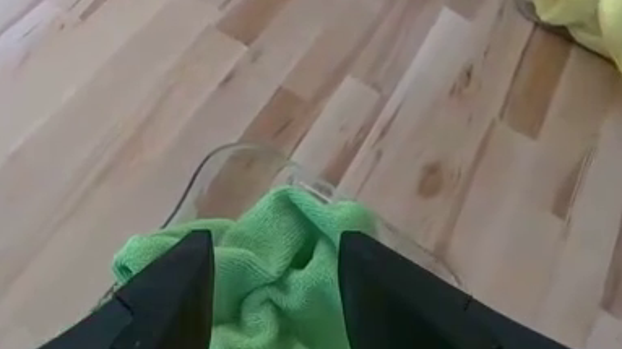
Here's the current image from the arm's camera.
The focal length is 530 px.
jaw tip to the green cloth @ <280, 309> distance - 19cm
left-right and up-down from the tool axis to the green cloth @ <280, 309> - right by 1cm, down by 12cm
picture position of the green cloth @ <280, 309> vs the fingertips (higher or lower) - lower
